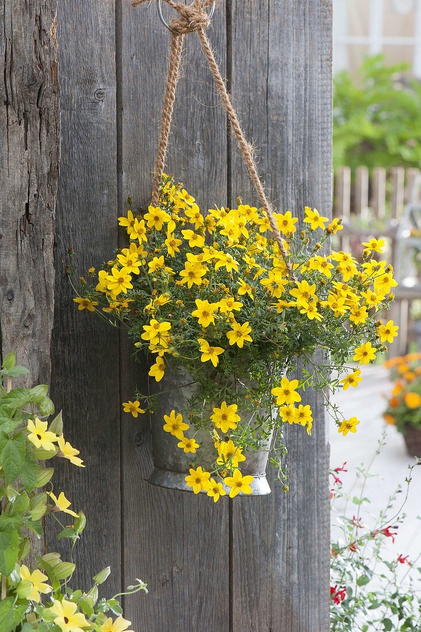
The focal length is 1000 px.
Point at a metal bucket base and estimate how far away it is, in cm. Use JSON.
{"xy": [183, 486], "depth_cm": 130.5}
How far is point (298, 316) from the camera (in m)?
1.272
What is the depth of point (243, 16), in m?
1.420
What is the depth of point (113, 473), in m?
1.384
